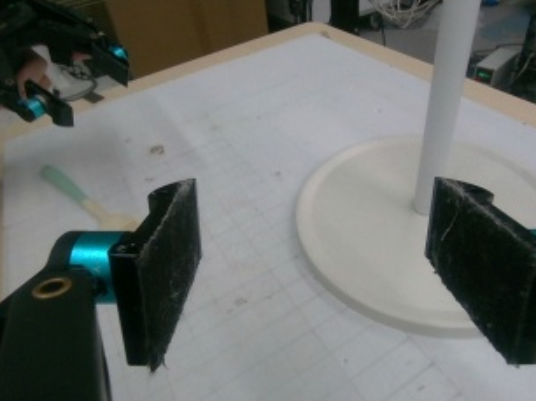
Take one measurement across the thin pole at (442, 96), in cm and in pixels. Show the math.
Real span ~ 1.8 cm
Edge pixels: (430, 94), (459, 99)
Span in the image = sqrt((459 - 430)**2 + (99 - 94)**2) = 29 px
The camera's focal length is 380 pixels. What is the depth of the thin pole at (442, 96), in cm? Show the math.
Depth = focal length * real span / span in the image = 380 * 1.8 / 29 = 23.6 cm
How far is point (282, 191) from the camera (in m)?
0.36
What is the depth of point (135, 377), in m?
0.24
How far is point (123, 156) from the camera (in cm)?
44.0
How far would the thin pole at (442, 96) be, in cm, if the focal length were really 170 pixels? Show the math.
Depth = focal length * real span / span in the image = 170 * 1.8 / 29 = 10.6 cm
